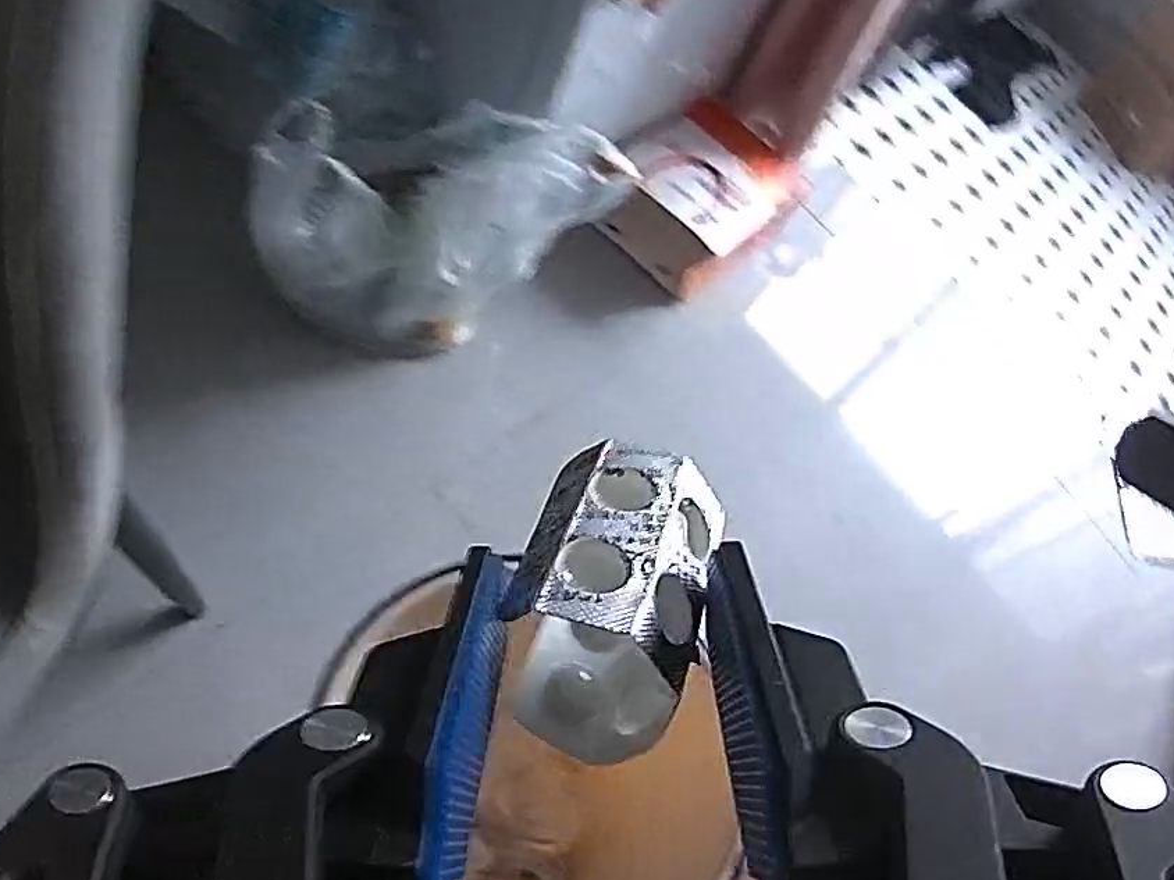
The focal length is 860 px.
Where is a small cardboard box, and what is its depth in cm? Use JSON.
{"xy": [707, 202], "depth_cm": 111.9}
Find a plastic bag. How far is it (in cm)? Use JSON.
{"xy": [390, 245], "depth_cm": 87.0}
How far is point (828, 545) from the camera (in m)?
1.016
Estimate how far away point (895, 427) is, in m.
1.159
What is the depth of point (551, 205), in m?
0.880
